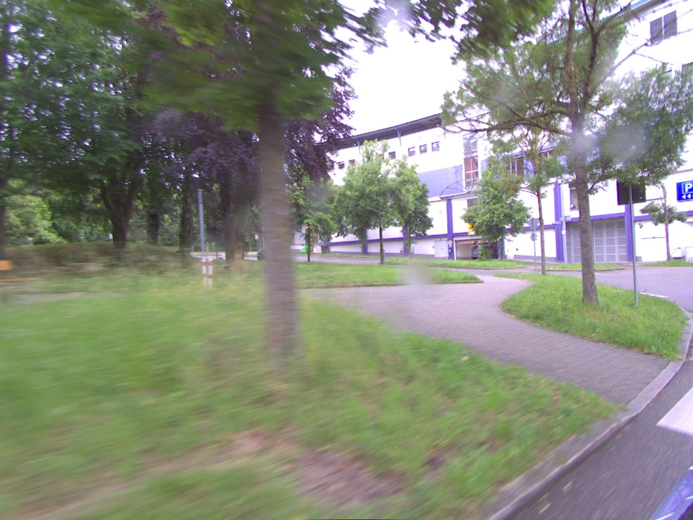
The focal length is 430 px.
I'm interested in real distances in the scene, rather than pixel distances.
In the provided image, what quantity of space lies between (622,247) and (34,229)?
197 ft

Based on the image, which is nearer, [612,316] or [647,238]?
[612,316]

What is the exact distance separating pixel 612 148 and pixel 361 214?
26.4 metres

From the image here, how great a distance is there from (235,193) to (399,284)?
8.48m

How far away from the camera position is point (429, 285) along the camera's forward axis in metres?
14.8

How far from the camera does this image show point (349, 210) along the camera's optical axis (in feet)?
109

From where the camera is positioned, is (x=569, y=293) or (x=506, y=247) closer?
(x=569, y=293)

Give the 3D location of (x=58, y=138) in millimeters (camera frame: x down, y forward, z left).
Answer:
(-4048, 15072, 9890)

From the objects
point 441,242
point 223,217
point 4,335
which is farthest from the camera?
point 441,242

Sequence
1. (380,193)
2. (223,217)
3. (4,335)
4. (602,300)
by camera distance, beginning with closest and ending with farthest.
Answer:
1. (4,335)
2. (602,300)
3. (223,217)
4. (380,193)

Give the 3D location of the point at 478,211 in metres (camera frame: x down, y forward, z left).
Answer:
(-5.01, 45.88, -14.34)

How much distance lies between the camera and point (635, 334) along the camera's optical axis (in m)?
6.93

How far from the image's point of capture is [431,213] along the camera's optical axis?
58.6 meters

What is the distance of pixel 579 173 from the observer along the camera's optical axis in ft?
29.1

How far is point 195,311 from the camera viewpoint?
15.7 feet

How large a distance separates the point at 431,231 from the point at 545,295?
161 feet

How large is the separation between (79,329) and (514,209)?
1685 inches

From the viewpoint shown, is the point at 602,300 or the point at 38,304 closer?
the point at 38,304

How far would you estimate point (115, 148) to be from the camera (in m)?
15.4

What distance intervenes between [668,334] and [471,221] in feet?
131

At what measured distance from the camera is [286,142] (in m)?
4.11

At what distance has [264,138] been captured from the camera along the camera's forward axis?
156 inches

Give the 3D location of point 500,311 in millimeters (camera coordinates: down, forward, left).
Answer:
(1119, 9578, -3474)
